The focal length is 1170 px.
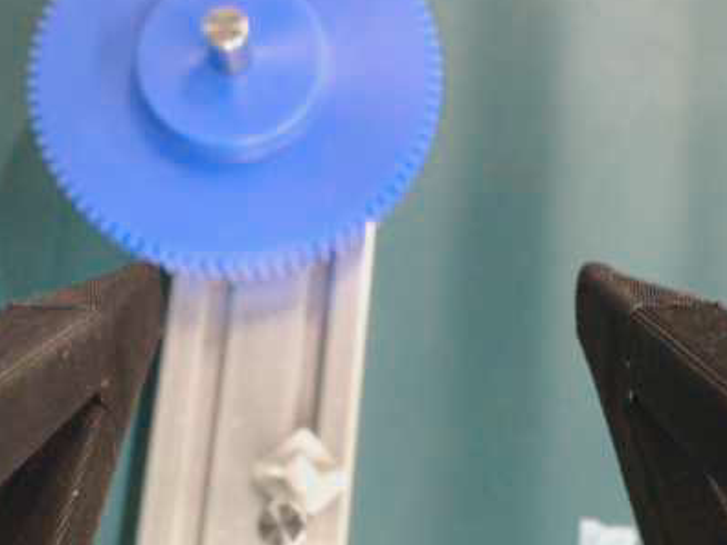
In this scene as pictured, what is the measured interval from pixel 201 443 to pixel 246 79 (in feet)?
0.343

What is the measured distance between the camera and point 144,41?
12.20 inches

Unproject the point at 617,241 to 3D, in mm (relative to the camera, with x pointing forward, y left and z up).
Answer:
(378, -83, 10)

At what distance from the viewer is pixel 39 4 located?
403 millimetres

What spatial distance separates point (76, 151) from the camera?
31.7 centimetres

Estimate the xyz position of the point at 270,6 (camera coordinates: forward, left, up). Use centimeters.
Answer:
(31.4, 2.5, 7.2)

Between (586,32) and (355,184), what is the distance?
0.130 m

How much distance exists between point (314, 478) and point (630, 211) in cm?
13.6

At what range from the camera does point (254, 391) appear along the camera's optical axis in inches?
13.57

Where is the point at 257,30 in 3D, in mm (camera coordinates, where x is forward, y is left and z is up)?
(313, 28, 65)

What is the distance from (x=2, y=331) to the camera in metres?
0.127

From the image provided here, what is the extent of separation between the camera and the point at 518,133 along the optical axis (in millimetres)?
392

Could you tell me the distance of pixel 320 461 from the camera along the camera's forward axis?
340mm

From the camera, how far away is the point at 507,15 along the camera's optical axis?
40.8 cm

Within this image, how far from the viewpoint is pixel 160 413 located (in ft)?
1.105

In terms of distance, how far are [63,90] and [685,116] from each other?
20.6 cm

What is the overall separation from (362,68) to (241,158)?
43 mm

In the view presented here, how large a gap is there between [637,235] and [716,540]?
25.7 cm
